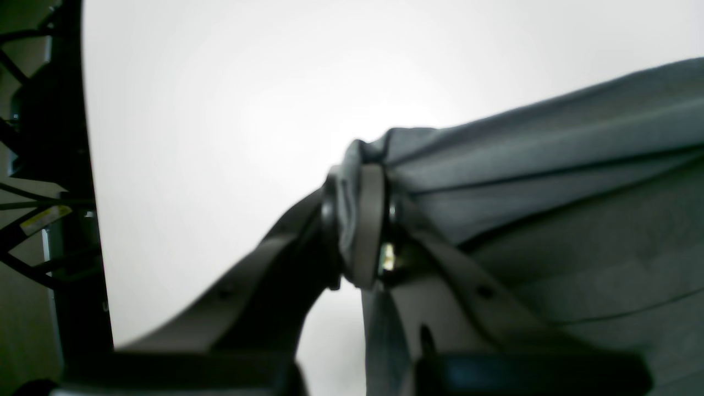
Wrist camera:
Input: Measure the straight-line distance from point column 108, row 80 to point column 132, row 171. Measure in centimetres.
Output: I'd say 11.9 cm.
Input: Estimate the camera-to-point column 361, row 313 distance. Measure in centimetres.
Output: 21.0 cm.
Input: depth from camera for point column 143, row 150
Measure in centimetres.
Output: That's 29.5 cm.
